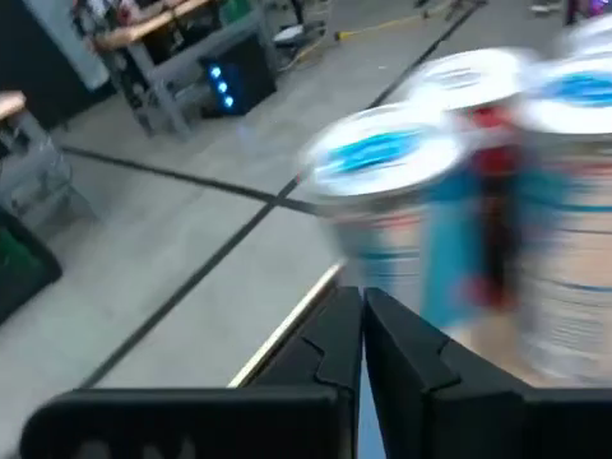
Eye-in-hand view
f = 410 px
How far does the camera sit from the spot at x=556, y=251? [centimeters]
13.9 centimeters

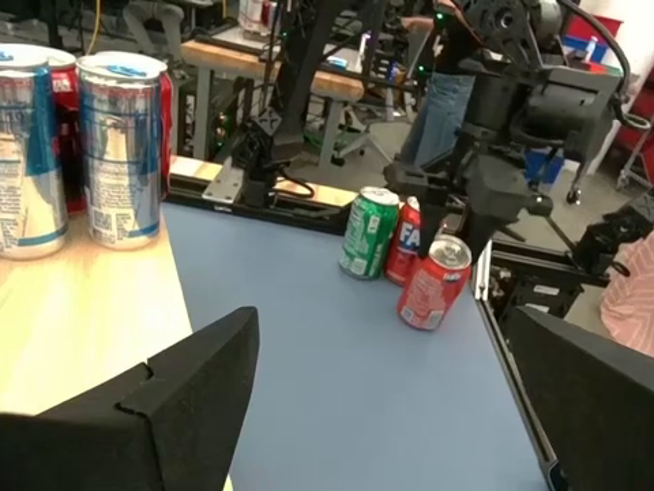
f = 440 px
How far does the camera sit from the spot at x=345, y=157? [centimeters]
290.8 centimeters

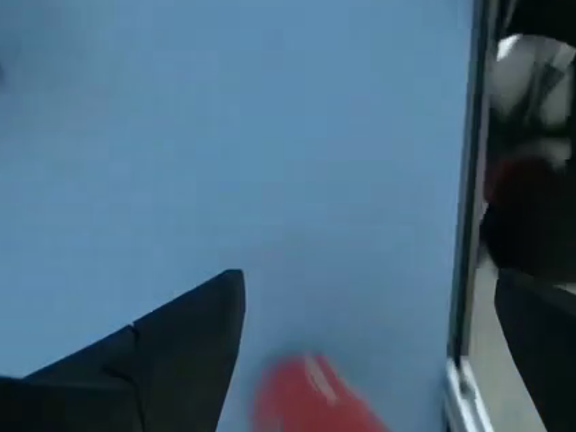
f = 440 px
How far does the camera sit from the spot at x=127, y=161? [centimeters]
27.7 centimeters

